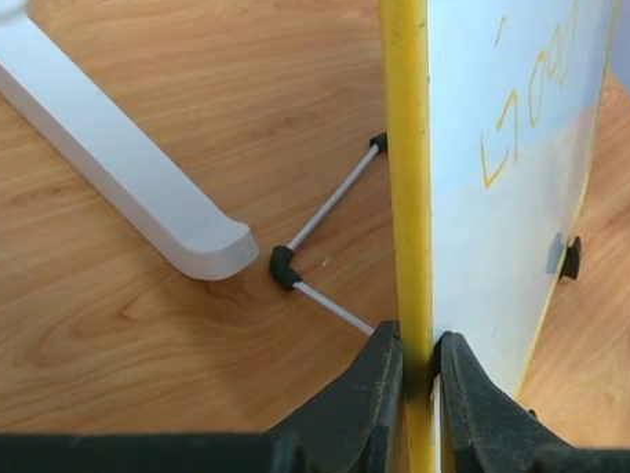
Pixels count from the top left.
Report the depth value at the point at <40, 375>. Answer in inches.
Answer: That's 9.8 inches.
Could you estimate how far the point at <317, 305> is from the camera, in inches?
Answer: Roughly 12.5 inches from the viewpoint.
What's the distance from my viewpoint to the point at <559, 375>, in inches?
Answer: Roughly 14.2 inches from the viewpoint.
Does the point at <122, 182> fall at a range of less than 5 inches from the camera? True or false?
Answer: false
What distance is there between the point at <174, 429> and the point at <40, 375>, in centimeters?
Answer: They're about 5.5 centimeters apart.
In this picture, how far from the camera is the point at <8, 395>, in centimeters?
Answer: Approximately 24.1 centimeters.
